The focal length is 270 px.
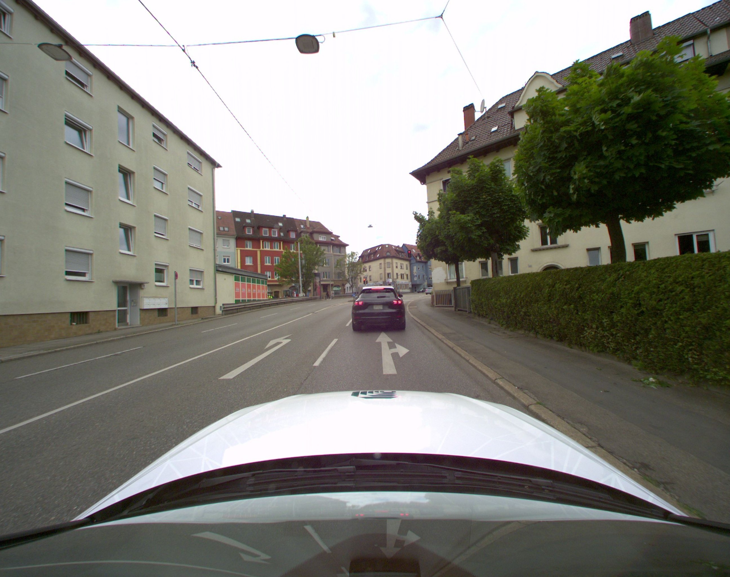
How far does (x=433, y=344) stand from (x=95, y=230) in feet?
52.5

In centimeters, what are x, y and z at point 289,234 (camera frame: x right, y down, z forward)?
(-1918, -1238, 6499)

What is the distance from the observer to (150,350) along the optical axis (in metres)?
7.99

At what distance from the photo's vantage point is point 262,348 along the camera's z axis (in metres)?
7.38

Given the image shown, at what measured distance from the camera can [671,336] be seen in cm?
354

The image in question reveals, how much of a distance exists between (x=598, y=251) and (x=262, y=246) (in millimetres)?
58707

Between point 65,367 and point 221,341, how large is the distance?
343 cm

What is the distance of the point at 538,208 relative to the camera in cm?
532

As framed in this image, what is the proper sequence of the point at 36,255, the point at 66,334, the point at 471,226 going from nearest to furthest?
1. the point at 471,226
2. the point at 36,255
3. the point at 66,334

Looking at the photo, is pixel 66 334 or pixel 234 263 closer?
pixel 66 334

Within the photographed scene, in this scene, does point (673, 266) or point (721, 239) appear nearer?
point (673, 266)

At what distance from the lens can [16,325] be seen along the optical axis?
9789mm

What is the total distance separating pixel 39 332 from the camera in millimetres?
10446

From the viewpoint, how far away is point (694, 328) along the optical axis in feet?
10.6

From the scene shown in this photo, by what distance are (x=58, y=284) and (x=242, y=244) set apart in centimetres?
5029

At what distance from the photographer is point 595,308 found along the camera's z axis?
15.3 ft

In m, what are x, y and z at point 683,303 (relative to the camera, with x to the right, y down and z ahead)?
(3.83, 0.21, 3.34)

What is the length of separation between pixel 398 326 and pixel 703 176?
25.1 feet

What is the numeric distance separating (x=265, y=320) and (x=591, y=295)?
1455 centimetres

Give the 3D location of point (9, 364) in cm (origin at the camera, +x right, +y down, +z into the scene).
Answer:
(-990, 210, 749)

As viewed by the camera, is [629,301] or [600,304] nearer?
[629,301]

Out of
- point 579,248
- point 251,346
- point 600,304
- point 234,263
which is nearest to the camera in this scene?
point 600,304

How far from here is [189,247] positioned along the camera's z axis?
62.8 ft
